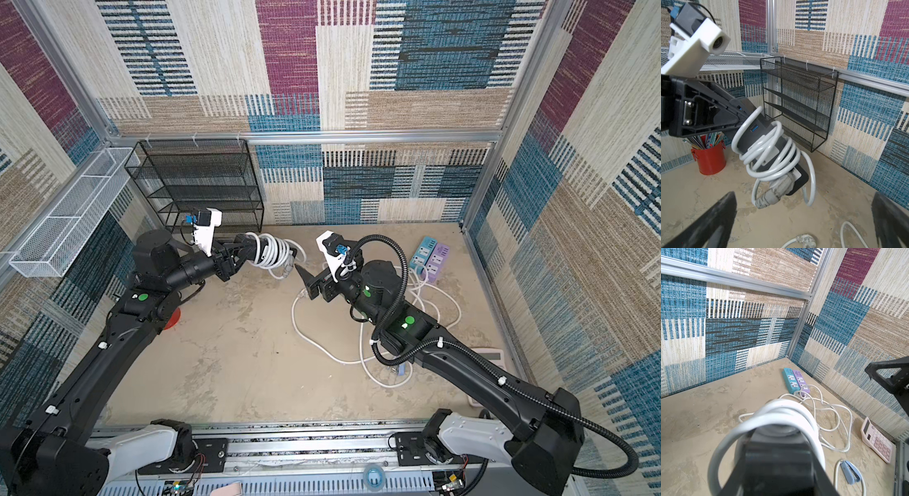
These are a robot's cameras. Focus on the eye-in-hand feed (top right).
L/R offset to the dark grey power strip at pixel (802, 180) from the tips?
left by 5 millimetres
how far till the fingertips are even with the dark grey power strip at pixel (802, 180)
88 millimetres
